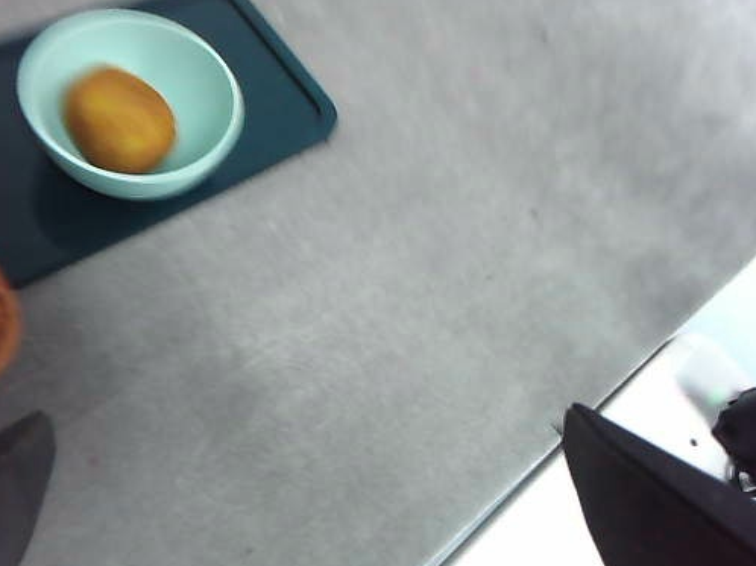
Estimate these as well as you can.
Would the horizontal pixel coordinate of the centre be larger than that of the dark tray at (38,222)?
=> yes
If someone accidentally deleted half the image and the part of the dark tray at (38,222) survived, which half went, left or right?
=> right
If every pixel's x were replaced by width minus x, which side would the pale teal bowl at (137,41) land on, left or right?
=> right
